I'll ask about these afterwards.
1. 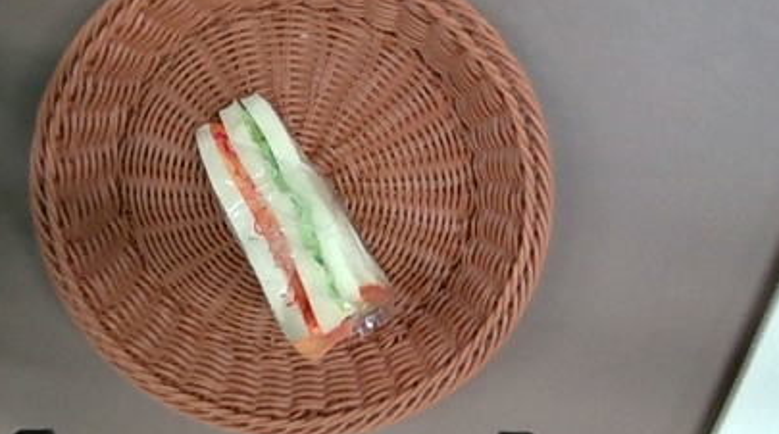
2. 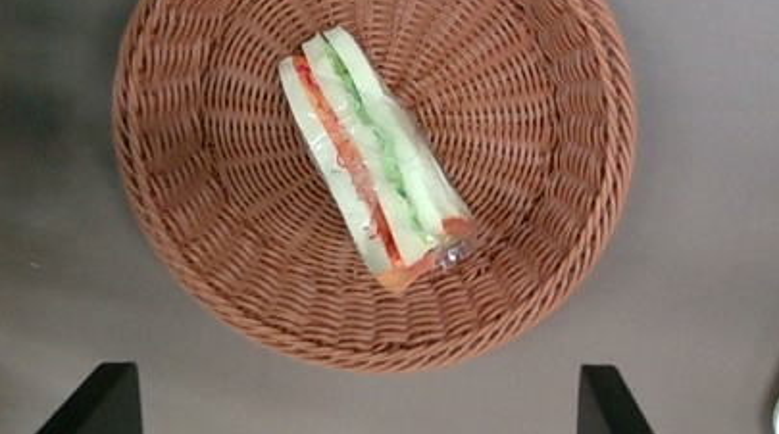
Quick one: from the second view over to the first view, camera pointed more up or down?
up

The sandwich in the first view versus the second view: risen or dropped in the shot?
dropped

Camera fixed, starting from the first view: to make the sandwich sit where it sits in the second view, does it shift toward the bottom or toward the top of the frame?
toward the top

